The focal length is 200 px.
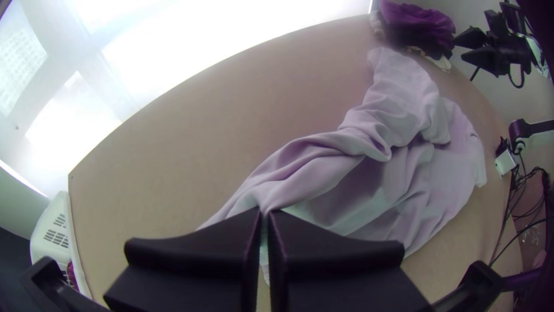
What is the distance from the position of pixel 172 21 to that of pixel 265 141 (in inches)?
18.56

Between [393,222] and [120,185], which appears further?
[120,185]

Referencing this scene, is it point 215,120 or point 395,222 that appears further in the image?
point 215,120

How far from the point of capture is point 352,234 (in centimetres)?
21.2

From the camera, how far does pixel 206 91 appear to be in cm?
38.5

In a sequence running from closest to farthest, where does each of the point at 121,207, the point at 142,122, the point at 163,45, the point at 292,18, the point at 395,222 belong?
the point at 395,222, the point at 121,207, the point at 142,122, the point at 163,45, the point at 292,18

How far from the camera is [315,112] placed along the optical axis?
1.088 feet

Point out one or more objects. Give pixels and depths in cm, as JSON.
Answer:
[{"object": "rumpled t-shirt", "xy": [403, 115], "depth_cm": 22.9}]

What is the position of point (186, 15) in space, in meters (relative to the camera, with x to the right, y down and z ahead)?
(-0.224, -0.424, 0.439)

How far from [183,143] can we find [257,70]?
221mm

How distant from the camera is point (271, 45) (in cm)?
44.5

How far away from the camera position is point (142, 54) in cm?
44.6

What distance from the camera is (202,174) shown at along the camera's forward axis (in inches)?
11.73

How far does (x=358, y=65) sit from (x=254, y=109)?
10.78 inches

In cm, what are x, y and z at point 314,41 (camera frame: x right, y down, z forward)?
(13.5, -30.8, 44.2)

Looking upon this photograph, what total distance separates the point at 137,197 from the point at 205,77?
0.951 feet

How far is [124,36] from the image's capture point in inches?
14.56

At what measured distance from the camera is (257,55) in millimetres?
427
